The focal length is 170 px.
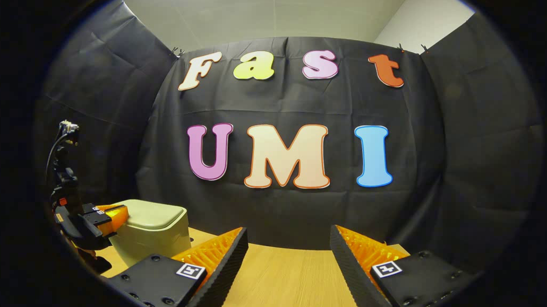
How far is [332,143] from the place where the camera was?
2.287 ft

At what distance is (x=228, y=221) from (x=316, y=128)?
0.642 m

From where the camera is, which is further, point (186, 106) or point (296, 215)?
point (186, 106)

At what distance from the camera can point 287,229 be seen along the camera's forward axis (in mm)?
678

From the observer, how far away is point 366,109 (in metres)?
0.690

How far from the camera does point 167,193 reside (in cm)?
82.4

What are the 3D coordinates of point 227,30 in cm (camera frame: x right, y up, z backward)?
(-73.7, 200.5, -176.4)

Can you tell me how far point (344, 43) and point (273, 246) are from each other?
1380 millimetres

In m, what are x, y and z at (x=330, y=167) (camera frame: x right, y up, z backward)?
(0.237, -0.069, -0.681)

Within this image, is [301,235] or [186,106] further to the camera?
[186,106]

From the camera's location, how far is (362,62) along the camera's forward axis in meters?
0.742

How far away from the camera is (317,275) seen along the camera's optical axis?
438 millimetres

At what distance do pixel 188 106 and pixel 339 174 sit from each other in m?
0.902

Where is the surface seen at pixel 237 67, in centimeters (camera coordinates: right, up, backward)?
(-22.8, 56.9, -86.4)

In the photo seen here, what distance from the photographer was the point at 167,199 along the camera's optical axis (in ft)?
2.684

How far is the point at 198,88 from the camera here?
2.904ft

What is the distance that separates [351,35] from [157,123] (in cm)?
268.5

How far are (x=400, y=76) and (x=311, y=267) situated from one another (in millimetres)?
1192

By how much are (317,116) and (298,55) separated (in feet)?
1.544

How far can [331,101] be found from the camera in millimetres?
736

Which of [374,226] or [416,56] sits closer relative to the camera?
[374,226]
